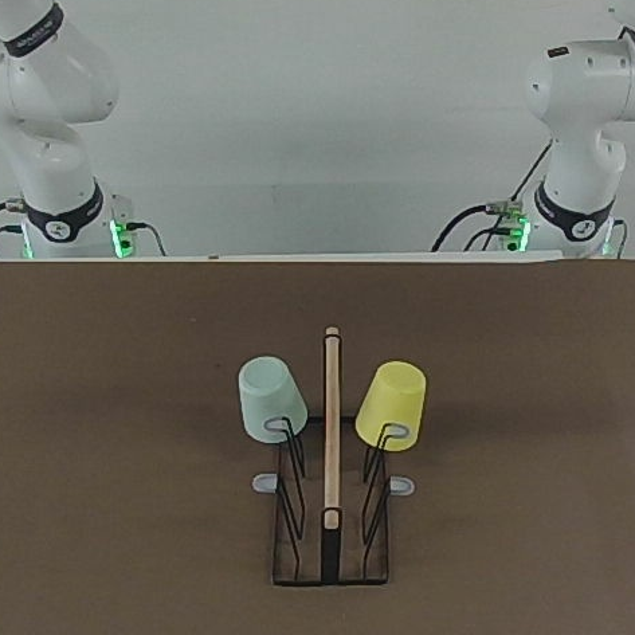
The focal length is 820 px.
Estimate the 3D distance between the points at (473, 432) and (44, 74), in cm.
72.8
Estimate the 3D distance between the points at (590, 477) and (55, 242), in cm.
87.8
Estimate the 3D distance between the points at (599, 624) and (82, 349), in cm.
75.3
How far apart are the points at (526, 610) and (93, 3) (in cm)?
133.9
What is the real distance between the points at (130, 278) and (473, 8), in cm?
88.5
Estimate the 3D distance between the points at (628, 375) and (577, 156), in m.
0.336
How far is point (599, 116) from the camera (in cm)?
114.1
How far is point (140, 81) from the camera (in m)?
1.669
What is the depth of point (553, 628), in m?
0.920
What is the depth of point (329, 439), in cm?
84.5
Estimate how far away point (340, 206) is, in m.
1.954
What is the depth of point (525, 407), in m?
1.099
